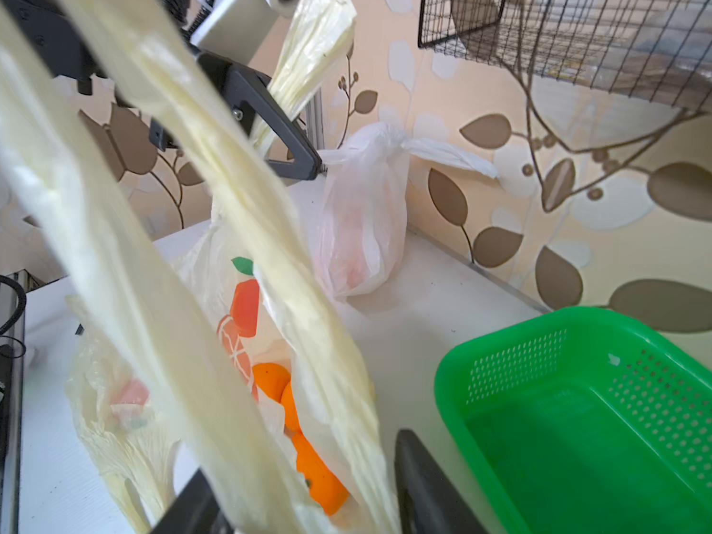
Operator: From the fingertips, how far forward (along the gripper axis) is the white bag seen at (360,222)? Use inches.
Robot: 15.8 inches
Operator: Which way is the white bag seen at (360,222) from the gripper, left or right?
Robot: right
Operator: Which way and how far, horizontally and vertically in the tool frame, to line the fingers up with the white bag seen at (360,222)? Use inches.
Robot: 2.6 inches to the right, 2.7 inches down
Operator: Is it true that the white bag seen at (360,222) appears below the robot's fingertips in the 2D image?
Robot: no
